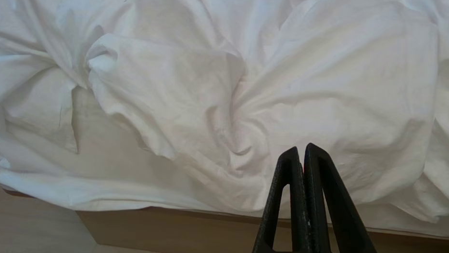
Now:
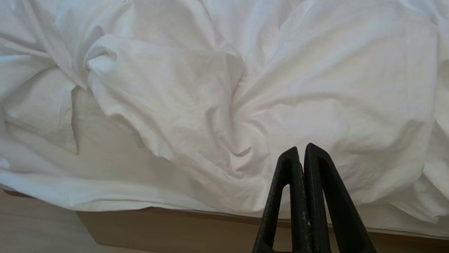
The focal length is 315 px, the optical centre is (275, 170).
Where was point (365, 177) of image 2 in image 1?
[365, 176]
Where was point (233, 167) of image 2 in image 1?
[234, 166]
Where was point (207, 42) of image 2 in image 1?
[207, 42]
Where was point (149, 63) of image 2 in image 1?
[149, 62]
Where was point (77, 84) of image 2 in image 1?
[77, 84]
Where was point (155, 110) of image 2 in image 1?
[156, 109]
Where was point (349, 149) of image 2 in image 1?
[349, 148]
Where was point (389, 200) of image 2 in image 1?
[389, 199]
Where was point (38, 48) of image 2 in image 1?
[39, 48]
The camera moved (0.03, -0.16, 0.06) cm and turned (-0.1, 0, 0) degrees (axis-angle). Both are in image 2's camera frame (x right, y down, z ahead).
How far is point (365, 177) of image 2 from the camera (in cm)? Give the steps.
Same point in image 1: (365, 176)
Lens distortion: small
With the camera's turn undone = (365, 176) rotated by (0.1, 0, 0) degrees = (365, 175)
Disparity in y = 175 - 177 = -2 px, too small to triangulate
Estimated depth ≈ 41.5 cm
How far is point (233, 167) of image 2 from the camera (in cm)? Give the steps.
Same point in image 1: (234, 166)
Lens distortion: small
With the camera's turn undone = (234, 166) rotated by (0.1, 0, 0) degrees = (234, 165)
Disparity in y = 165 - 167 = -2 px, too small to triangulate
Estimated depth ≈ 34.9 cm
